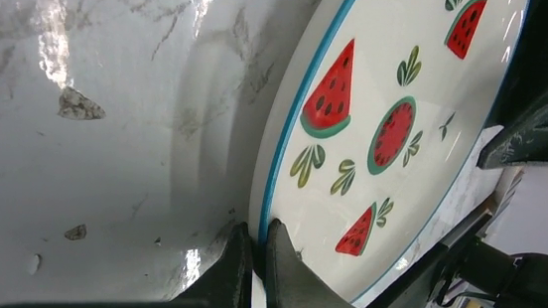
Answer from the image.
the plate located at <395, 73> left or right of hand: right
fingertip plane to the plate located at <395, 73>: 6.3 cm
